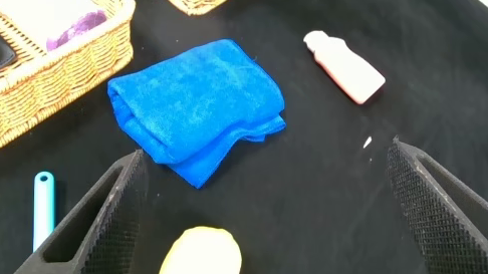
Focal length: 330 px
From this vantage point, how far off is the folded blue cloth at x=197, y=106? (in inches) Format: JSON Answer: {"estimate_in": 12.1}
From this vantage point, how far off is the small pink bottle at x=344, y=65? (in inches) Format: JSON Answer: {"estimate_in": 16.2}
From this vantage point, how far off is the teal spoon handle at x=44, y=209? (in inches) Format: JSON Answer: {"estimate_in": 10.3}
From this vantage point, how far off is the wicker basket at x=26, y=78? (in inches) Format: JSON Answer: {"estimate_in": 10.1}
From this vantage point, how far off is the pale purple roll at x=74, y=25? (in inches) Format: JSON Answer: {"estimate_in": 11.6}
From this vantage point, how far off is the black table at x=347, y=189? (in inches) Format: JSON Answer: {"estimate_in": 14.2}
